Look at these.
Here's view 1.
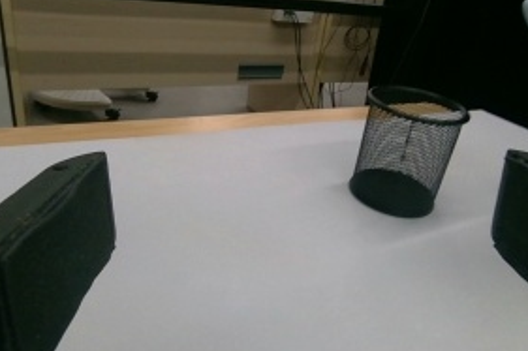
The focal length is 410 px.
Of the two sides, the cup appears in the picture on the right.
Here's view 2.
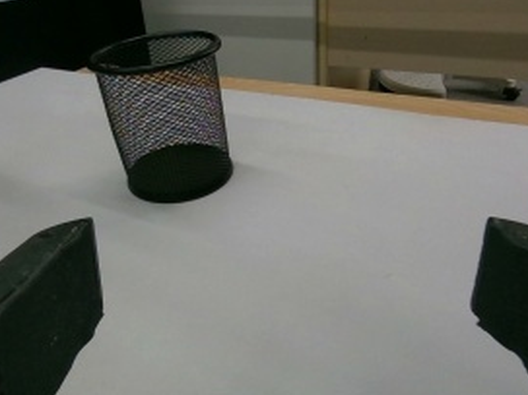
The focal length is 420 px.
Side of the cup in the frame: left.
